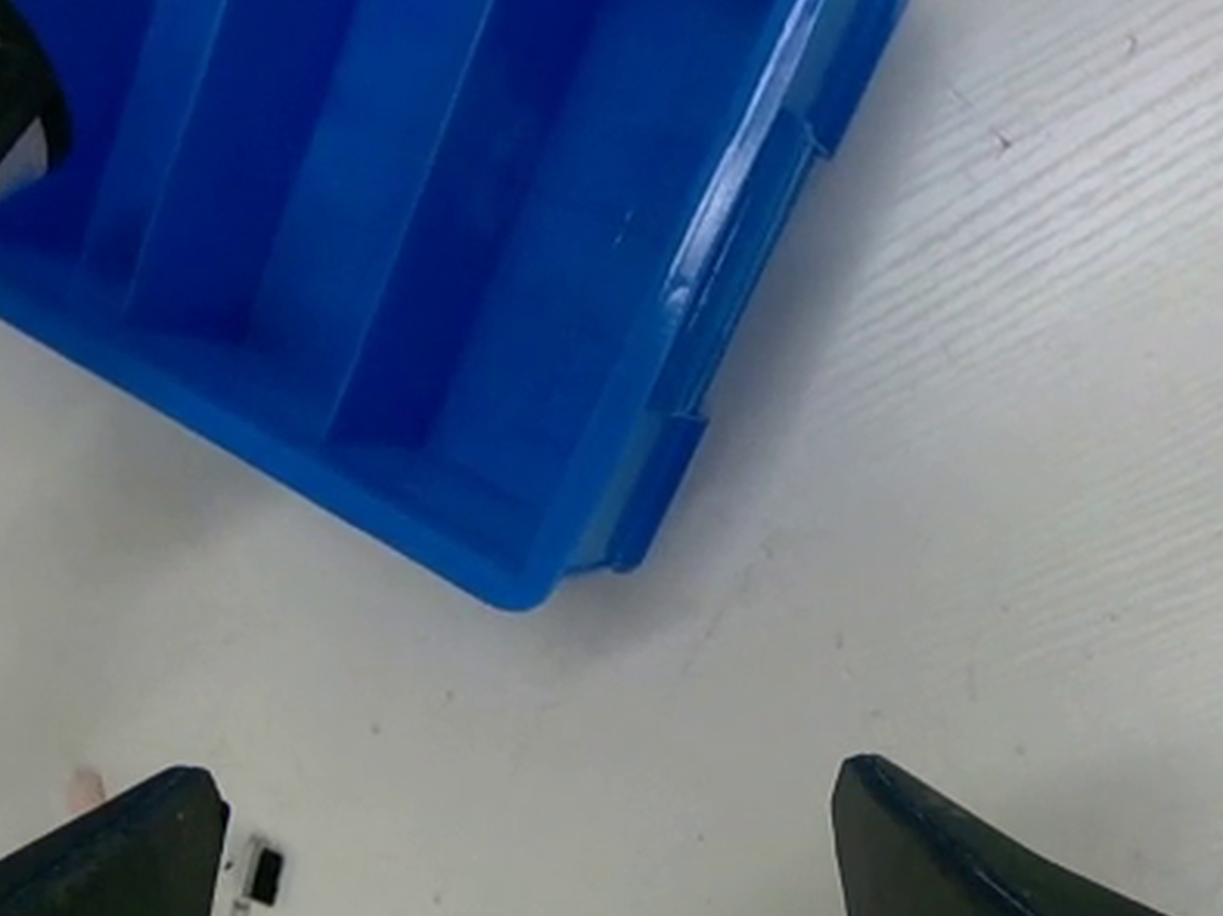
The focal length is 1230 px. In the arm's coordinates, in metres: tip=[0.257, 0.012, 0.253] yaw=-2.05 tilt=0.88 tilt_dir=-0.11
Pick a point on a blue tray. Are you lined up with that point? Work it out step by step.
Blue tray: at (420, 203)
Spot straight below the gripper: (875, 634)
Gap right in the image ≈ -0.111 m
Gap up in the image ≈ 0.121 m
Image right, in the arm's axes = (cos(yaw), sin(yaw)) = (cos(-2.05), sin(-2.05)) = (-0.461, -0.887)
Image up, in the arm's axes = (-sin(yaw), cos(yaw)) = (0.887, -0.461)
Move = gap right * image right + gap up * image up = -0.111 * (-0.461, -0.887) + 0.121 * (0.887, -0.461) = (0.158, 0.043) m
New position = tip + move = (0.257, 0.012) + (0.158, 0.043) = (0.415, 0.055) m
Length of the move = sqrt(0.158^2 + 0.043^2) = 0.164 m
Lined up (within 0.02 m)? 0.164 >= 0.02, so no
